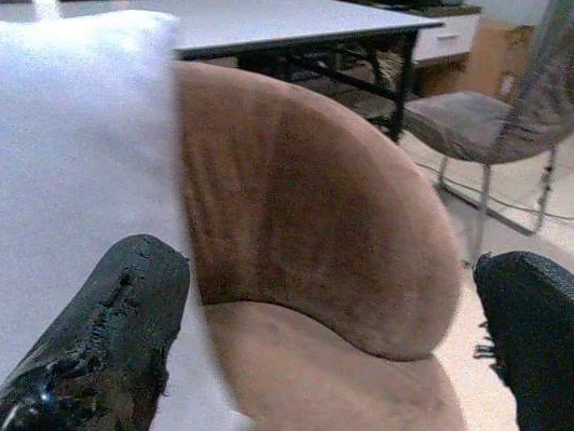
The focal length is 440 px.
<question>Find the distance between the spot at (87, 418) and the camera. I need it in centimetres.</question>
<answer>6.1 cm.</answer>
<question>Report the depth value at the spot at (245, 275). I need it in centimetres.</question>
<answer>70.3 cm.</answer>
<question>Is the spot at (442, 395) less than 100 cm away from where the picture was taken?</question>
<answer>Yes.</answer>
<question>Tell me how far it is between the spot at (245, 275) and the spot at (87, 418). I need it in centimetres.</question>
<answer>64.7 cm.</answer>
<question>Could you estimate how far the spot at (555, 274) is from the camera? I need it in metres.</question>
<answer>0.081 m.</answer>
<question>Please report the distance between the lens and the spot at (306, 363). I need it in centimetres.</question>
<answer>60.7 cm.</answer>
